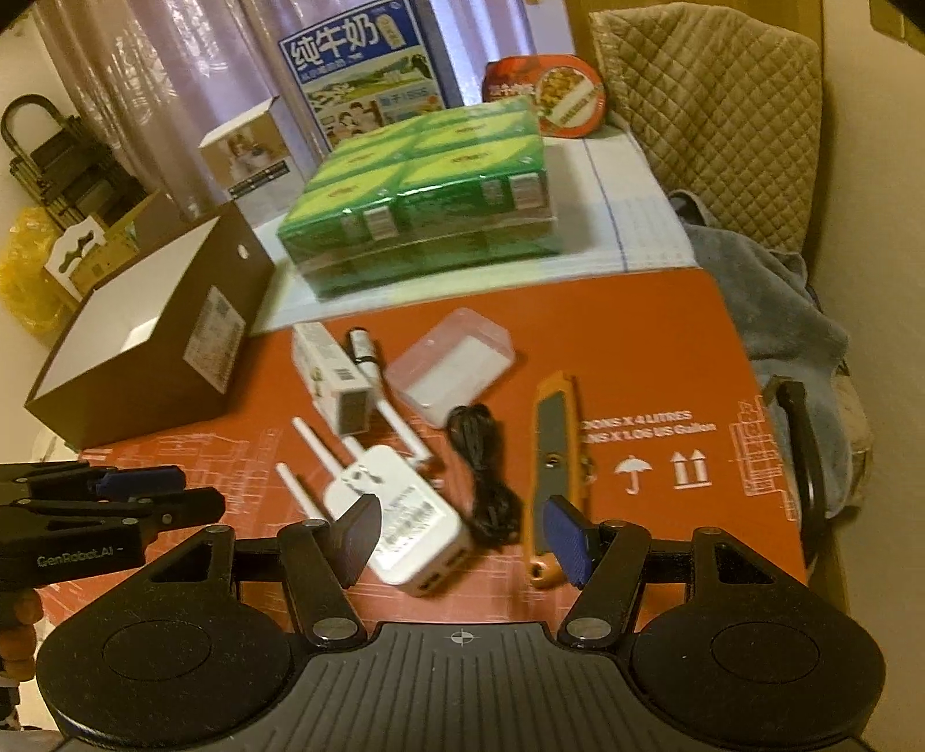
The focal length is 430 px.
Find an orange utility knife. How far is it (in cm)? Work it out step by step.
Position in the image: (557, 468)
Edge pixels: (531, 477), (584, 483)
Apparent size = √((584 − 531)² + (483 − 477)²) = 53 px
Real size ≈ 3.1 cm
Distance from the camera = focal length × real size ÷ apparent size = 430 × 3.1 ÷ 53 = 25.2 cm
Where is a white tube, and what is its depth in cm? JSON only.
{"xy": [290, 481], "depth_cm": 29.5}
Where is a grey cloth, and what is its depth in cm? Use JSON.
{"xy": [788, 338], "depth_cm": 52.4}
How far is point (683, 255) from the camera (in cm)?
34.8
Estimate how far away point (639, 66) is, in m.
0.47
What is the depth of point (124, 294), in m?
0.53
